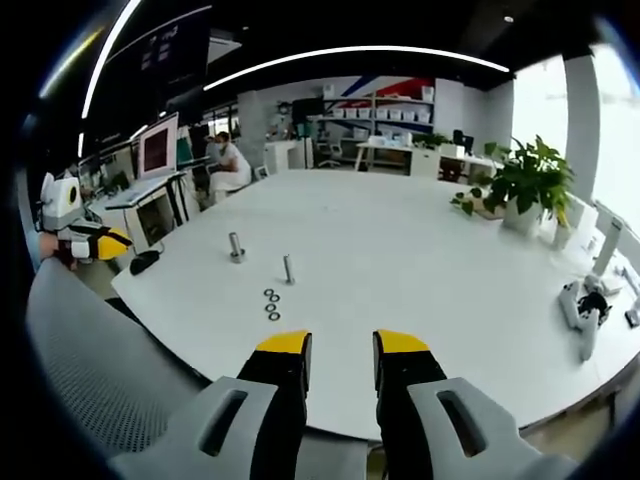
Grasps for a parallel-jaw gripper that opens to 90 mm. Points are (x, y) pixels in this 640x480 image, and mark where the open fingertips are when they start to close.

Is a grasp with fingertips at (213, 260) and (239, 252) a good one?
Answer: No

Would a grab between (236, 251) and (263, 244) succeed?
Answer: No

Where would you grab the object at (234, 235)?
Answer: [[224, 249], [247, 242]]

